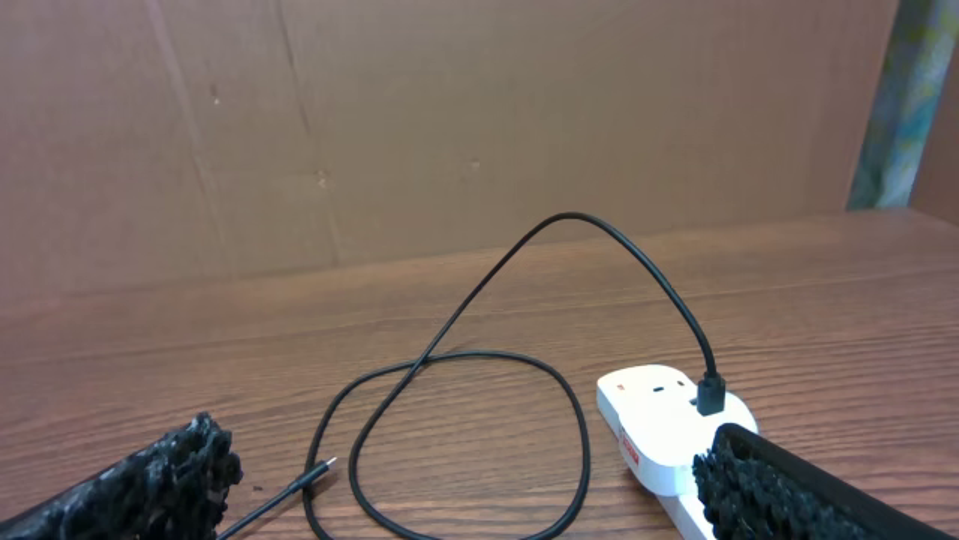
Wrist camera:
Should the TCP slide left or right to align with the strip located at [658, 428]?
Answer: Right, as far as I can tell.
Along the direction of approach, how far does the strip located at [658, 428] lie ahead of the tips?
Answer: Estimated 0.131 m.
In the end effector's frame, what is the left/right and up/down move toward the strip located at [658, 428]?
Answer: Shift 0.098 m right and 0.116 m down.
